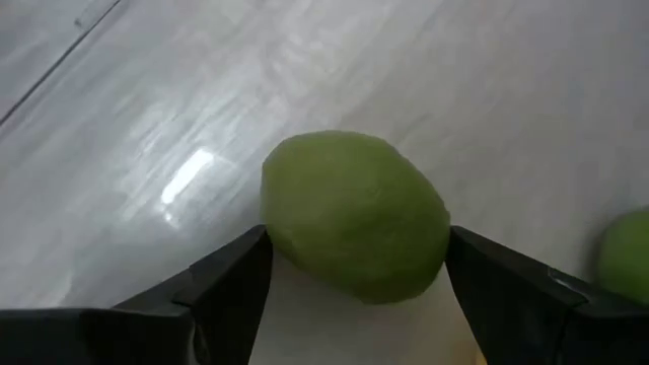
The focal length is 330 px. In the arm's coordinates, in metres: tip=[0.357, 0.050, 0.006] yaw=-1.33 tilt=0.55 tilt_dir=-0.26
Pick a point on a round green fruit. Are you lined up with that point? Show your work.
Round green fruit: at (355, 214)
Where the gripper would land: (358, 243)
Gap right in the image ≈ -0.011 m
Gap up in the image ≈ 0.009 m
Image right, in the arm's axes = (cos(yaw), sin(yaw)) = (cos(-1.33), sin(-1.33)) = (0.238, -0.971)
Image up, in the arm's axes = (-sin(yaw), cos(yaw)) = (0.971, 0.238)
Move = gap right × image right + gap up × image up = -0.011 × (0.238, -0.971) + 0.009 × (0.971, 0.238) = (0.006, 0.013) m
Target = tip + move = (0.357, 0.050) + (0.006, 0.013) = (0.363, 0.063) m
Length of the move = √(0.006² + 0.013²) = 0.014 m
Lined up (within 0.02 m)? 0.014 < 0.02, so yes
